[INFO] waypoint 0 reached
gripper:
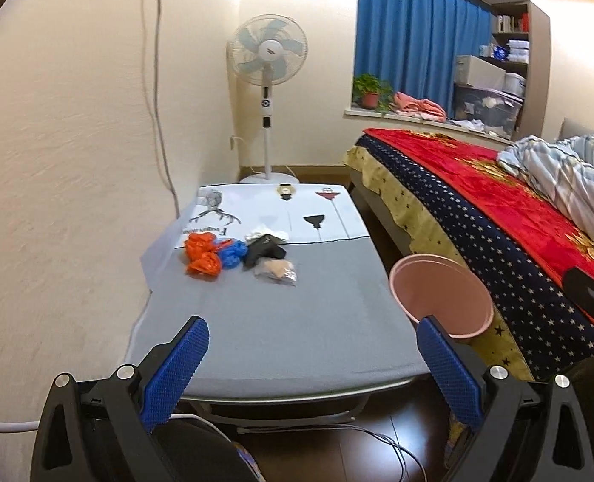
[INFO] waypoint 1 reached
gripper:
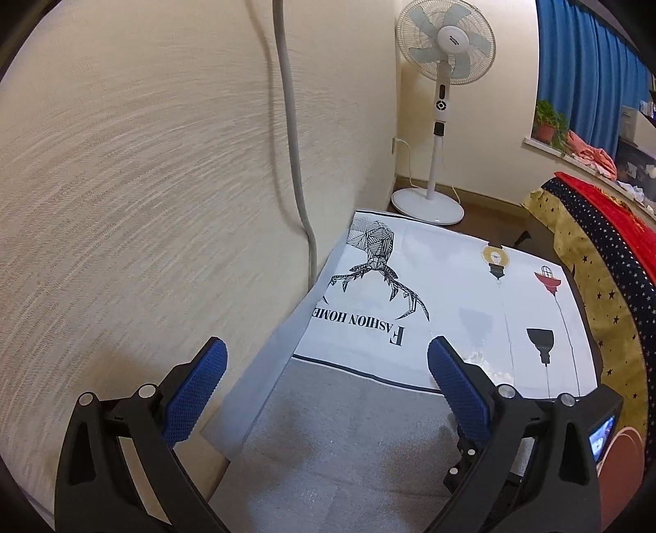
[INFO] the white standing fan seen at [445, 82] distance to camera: 80.8 cm.
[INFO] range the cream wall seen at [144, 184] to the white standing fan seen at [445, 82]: 122.3 cm.
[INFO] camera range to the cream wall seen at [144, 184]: 8.5 cm.
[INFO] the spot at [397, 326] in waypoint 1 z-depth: 31.8 cm.
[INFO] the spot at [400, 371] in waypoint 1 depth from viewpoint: 26.8 cm.
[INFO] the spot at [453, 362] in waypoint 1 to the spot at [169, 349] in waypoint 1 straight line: 14.2 cm.
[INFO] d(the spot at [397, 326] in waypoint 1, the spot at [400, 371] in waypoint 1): 6.6 cm.
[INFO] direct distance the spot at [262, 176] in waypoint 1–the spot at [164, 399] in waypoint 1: 15.9 cm.
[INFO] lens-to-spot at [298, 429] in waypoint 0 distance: 50.5 cm.
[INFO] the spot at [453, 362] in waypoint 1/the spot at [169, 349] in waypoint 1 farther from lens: The spot at [169, 349] in waypoint 1.
